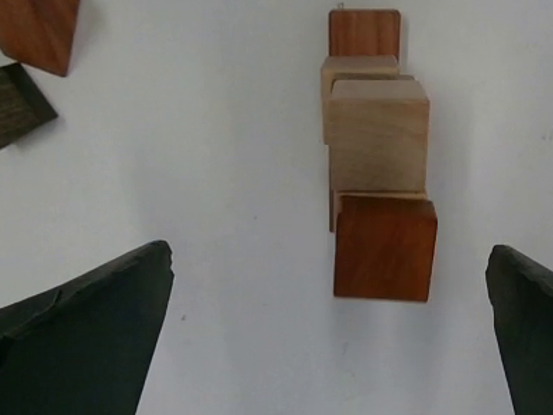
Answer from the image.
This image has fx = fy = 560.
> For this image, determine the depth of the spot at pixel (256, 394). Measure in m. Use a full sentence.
Looking through the camera, the spot at pixel (256, 394) is about 0.329 meters away.
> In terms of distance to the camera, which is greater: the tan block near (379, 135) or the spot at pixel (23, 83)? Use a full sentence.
Of the tan block near (379, 135) and the spot at pixel (23, 83), the more distant from the viewpoint is the spot at pixel (23, 83).
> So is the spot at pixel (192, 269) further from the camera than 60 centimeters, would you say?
nope
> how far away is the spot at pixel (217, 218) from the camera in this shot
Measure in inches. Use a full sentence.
The camera sees the spot at pixel (217, 218) at a depth of 11.2 inches.
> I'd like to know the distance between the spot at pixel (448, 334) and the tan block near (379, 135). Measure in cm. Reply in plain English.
Straight-line distance, the spot at pixel (448, 334) to the tan block near (379, 135): 17.0 centimeters.
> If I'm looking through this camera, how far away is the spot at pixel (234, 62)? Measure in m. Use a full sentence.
The distance between the lens and the spot at pixel (234, 62) is 0.251 meters.
